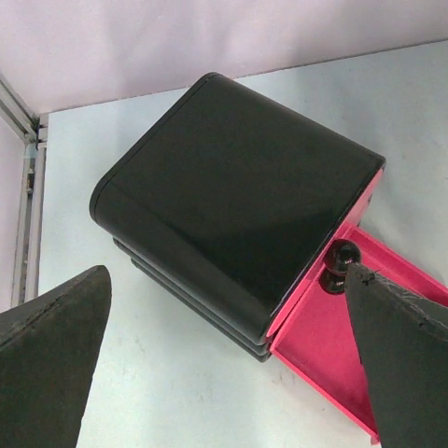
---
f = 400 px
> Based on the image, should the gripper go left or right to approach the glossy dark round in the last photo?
right
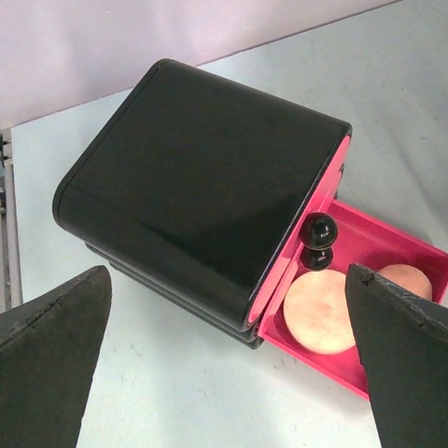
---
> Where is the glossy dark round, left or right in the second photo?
right
